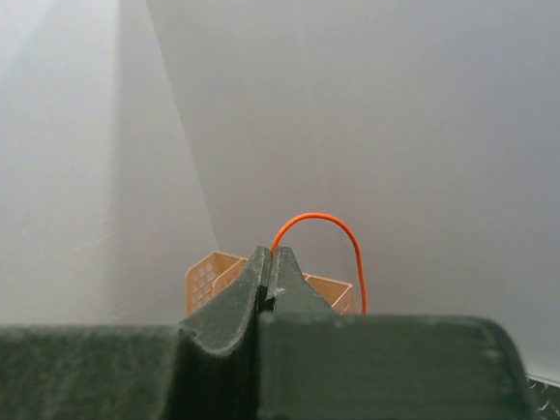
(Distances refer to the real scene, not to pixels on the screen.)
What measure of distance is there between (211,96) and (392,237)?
513 millimetres

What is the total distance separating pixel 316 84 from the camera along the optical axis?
794 millimetres

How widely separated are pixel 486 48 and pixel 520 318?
1.572 feet

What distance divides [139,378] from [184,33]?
1.008m

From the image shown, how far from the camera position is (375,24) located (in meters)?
0.679

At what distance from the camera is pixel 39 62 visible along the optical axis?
0.787 meters

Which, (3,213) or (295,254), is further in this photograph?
(295,254)

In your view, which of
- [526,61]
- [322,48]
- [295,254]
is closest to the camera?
[526,61]

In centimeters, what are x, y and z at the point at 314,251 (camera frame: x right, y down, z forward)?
(8.3, 9.7, 99.2)

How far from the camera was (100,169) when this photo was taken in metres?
0.902

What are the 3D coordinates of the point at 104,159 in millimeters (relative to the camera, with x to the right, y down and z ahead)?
(-375, -109, 909)

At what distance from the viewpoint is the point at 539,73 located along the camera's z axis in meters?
0.572

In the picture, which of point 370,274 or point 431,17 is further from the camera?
point 370,274

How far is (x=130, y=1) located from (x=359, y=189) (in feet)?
2.096

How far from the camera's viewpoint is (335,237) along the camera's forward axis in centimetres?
93.9

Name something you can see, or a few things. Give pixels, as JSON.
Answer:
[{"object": "orange cable", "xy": [336, 221]}]

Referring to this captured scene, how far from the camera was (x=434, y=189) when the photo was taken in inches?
29.28

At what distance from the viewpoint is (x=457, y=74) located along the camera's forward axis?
63.6cm
